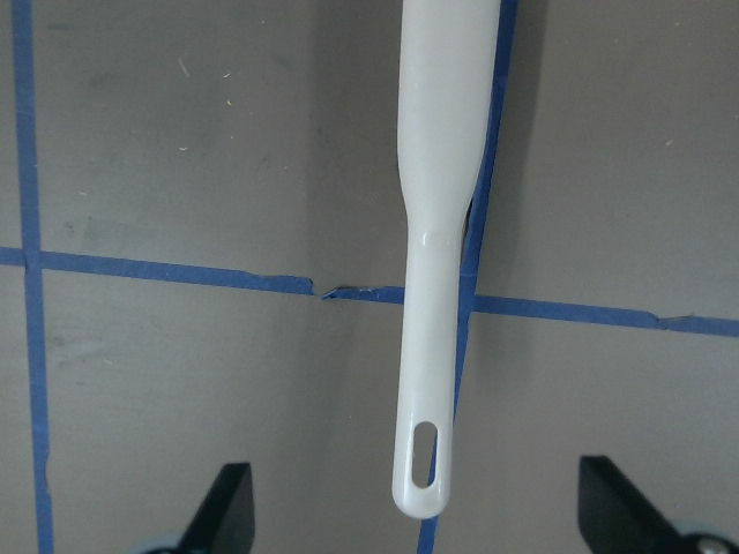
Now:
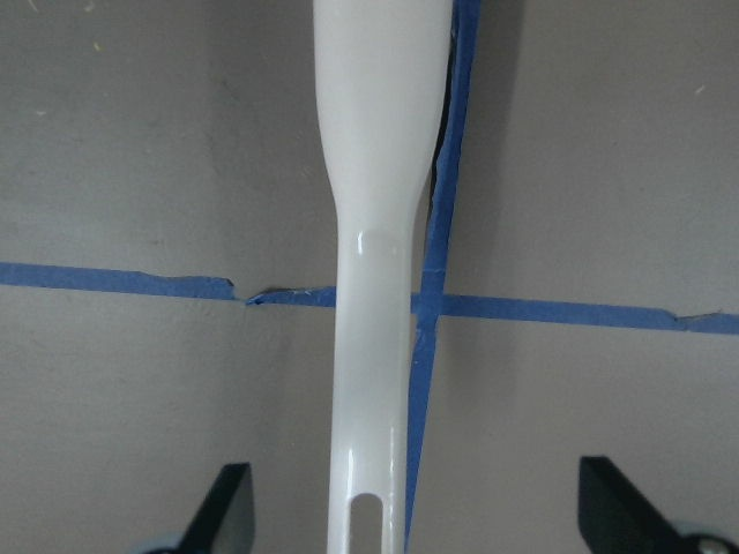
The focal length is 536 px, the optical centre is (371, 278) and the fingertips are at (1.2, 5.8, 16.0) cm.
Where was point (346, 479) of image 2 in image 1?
[412, 411]
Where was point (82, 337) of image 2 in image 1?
[192, 322]
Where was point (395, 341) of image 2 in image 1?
[450, 314]
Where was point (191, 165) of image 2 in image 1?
[289, 190]
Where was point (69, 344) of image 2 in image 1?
[181, 327]
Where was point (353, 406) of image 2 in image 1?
[418, 359]
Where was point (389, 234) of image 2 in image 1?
[447, 234]
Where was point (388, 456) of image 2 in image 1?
[442, 396]
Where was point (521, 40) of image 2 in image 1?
[536, 105]
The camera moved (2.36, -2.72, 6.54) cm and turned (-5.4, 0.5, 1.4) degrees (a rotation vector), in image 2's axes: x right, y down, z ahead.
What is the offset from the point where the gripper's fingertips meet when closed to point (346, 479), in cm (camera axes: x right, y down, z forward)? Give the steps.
In image 1: (412, 411)
Lens distortion: small
Without the rotation = (412, 411) rotated by (5.4, -0.5, -1.4) degrees = (409, 357)
Disparity in y = 357 - 479 = -122 px
Pixels from centre = 357 - 278 = 79 px
Depth = (focal length * move down - pixels from centre * move ahead) / disparity = (536 * (-2.72) - 79 * 6.54) / (-122) = (-1457.92 - 516.66) / (-122) = -1974.58 / (-122) = 16.2 cm
Right of the camera = (x - centre x) * depth / focal length = (346 - 371) * 16.2 / 536 = -0.8 cm
Down from the camera = (y - centre y) * depth / focal length = (479 - 278) * 16.2 / 536 = 6.1 cm
From the fingertips = (right, down, depth) - fingertips = (-0.8, 6.1, 16.2) - (1.2, 5.8, 16.0) = (-2.0, 0.3, 0.2) cm
Between the fingers? yes
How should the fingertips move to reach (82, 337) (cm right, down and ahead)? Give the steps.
In image 1: (192, 322)
Lens distortion: small
Without the rotation = (192, 322) rotated by (5.4, -0.5, -1.4) degrees = (188, 276)
Disparity in x = 188 - 82 = 106 px
Pixels from centre = 188 - 371 = -183 px
Depth = (focal length * move right - pixels from centre * move ahead) / disparity = (536 * 2.36 - (-183) * 6.54) / 106 = (1264.96 - (-1196.82)) / 106 = 2461.78 / 106 = 23.2 cm
Right of the camera = (x - centre x) * depth / focal length = (82 - 371) * 23.2 / 536 = -12.5 cm
Down from the camera = (y - centre y) * depth / focal length = (337 - 278) * 23.2 / 536 = 2.6 cm
From the fingertips = (right, down, depth) - fingertips = (-12.5, 2.6, 23.2) - (1.2, 5.8, 16.0) = (-13.7, -3.2, 7.2) cm
Between the fingers? no
